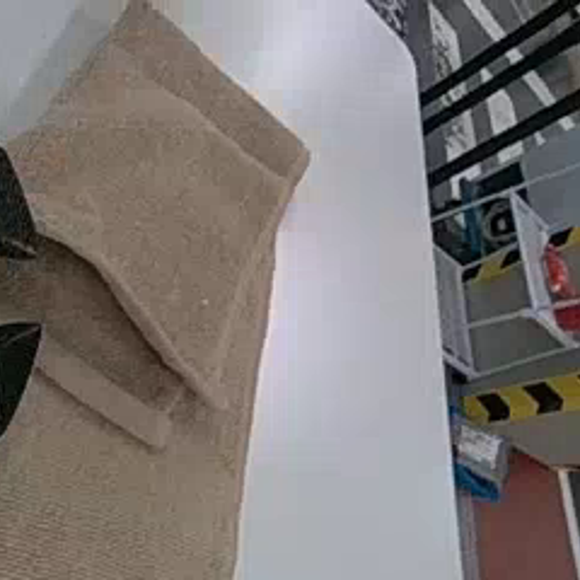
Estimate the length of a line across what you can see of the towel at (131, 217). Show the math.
Physical size ≈ 15.1 cm
Endpoints: (27, 134), (239, 303)
Size in the image = sqrt((239 - 27)^2 + (303 - 134)^2) = 271 px
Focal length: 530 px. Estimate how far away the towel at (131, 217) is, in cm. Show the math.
Depth = focal length * physical size / size in the image = 530 * 15.1 / 271 = 29.5 cm
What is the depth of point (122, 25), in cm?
34.5
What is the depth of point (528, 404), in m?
2.026
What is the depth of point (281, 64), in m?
0.512
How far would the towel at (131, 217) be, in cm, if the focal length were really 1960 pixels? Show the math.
Depth = focal length * physical size / size in the image = 1960 * 15.1 / 271 = 109.2 cm
